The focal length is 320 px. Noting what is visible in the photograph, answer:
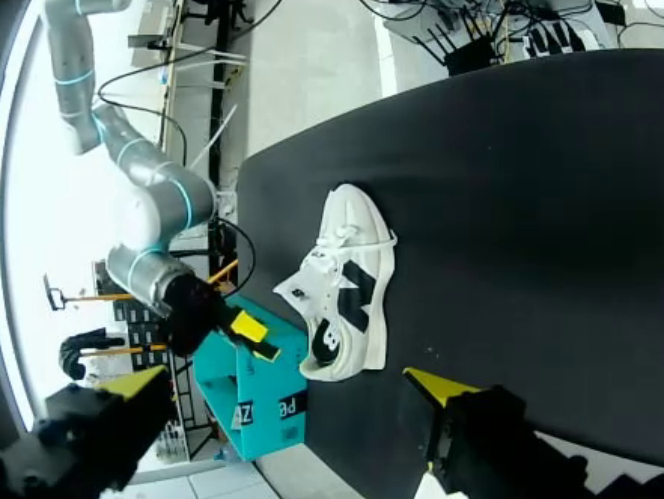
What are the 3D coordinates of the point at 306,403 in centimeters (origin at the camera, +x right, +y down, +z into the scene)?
(-4.8, 33.8, 64.1)

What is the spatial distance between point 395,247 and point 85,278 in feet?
10.424

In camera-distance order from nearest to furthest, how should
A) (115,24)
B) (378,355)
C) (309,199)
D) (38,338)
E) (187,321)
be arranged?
(187,321)
(378,355)
(309,199)
(38,338)
(115,24)

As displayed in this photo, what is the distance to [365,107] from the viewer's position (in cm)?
47.4

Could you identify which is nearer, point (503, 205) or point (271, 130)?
point (503, 205)

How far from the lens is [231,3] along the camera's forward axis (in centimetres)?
249.7

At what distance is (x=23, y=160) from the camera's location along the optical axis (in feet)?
6.231

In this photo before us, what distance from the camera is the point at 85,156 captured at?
2.328 m

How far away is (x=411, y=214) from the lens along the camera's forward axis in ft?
1.372

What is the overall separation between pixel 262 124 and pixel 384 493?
2563 mm

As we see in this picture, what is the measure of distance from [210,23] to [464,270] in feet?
11.187

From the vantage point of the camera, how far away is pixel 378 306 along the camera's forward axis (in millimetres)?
444

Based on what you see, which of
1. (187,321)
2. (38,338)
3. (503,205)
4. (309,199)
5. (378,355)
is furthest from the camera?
(38,338)

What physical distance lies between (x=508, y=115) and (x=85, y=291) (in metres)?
2.796

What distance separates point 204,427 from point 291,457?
1645 mm

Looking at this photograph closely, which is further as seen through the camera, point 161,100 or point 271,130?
point 161,100

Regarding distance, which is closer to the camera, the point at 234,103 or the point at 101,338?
the point at 101,338

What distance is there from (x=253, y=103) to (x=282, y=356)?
8.373 feet

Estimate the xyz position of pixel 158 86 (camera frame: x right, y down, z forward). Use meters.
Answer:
(-1.773, -1.790, 2.707)

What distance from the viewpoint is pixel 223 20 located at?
2.959 m

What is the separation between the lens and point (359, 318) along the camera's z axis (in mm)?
423

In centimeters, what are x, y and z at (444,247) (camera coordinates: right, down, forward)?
(14.1, -0.3, 37.9)

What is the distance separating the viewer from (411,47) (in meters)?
1.234
